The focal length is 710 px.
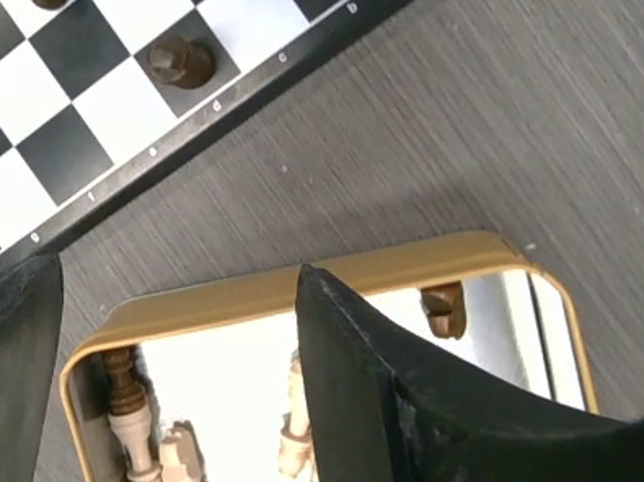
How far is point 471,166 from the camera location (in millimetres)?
298

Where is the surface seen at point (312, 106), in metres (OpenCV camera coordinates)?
(-0.005, -0.055, 0.291)

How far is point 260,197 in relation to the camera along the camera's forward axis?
11.75 inches

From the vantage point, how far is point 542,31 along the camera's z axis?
28.8 centimetres

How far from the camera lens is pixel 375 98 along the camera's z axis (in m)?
0.291

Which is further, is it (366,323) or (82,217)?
(82,217)

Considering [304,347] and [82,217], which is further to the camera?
[82,217]

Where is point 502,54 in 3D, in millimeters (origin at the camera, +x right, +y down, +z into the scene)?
(69, -73, 289)

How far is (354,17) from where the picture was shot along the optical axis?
269 millimetres

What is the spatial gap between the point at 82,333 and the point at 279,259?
0.316ft

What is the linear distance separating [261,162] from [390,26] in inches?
2.93

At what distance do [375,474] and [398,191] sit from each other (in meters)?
0.218

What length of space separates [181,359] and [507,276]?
0.460ft

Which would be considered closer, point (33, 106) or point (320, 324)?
point (320, 324)

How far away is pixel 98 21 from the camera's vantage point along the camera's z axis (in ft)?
0.873

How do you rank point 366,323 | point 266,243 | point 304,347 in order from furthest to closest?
1. point 266,243
2. point 304,347
3. point 366,323

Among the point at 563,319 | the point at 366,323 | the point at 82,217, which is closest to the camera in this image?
the point at 366,323

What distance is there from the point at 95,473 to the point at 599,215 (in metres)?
0.224

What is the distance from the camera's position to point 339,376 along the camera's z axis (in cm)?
10.6

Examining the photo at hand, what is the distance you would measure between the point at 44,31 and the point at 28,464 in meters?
0.205

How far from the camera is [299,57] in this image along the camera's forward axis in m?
0.271

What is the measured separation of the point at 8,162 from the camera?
277mm

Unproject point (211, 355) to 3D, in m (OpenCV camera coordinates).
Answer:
(-0.049, 0.050, 0.309)
